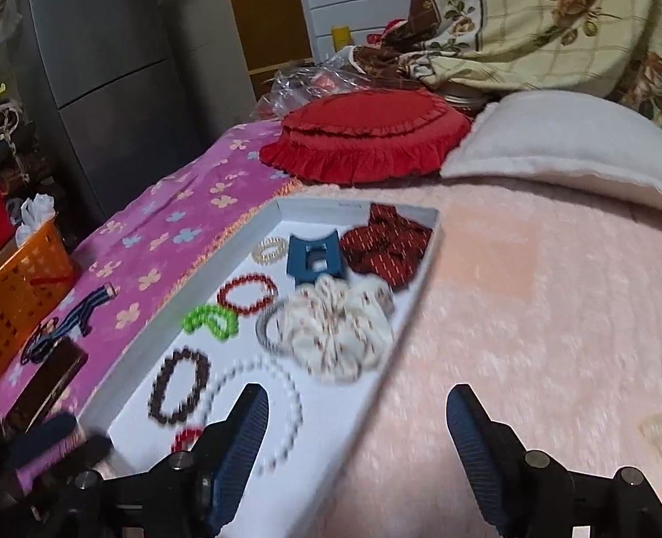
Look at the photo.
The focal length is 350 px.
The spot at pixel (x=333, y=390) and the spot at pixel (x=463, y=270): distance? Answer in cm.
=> 16.6
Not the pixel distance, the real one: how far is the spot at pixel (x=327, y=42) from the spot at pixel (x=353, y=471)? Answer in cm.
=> 133.7
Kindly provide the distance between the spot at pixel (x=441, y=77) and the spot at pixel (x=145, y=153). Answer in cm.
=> 111.9
